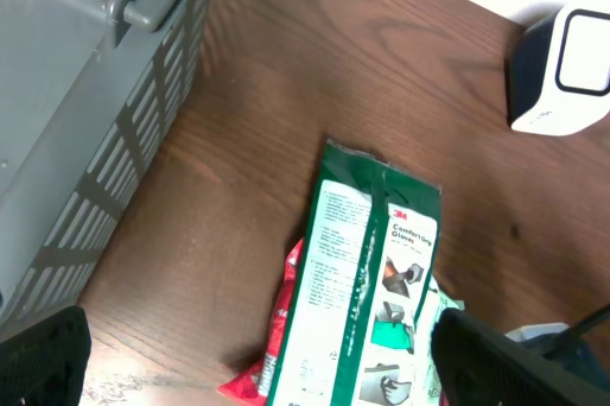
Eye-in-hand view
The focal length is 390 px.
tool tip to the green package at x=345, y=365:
0.273m
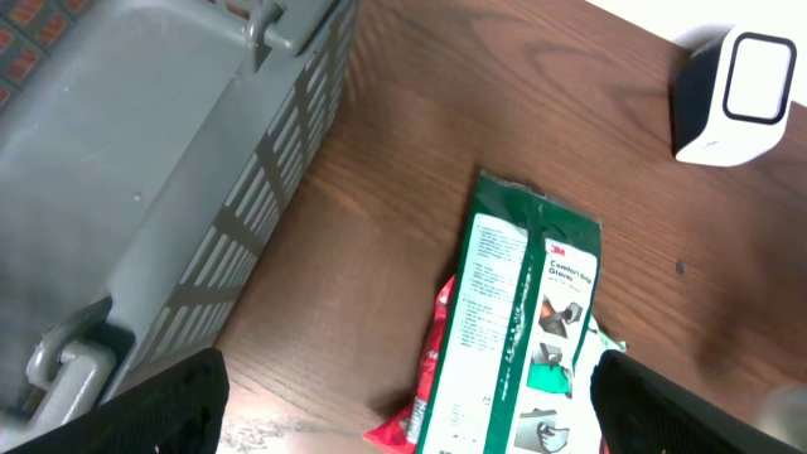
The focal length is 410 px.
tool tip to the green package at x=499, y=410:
0.273m
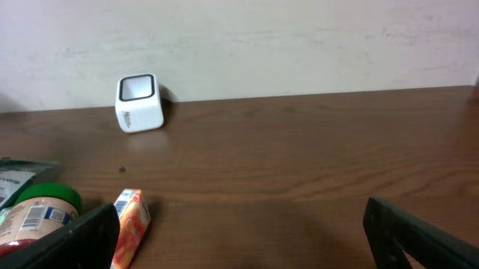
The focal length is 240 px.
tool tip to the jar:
0.253m
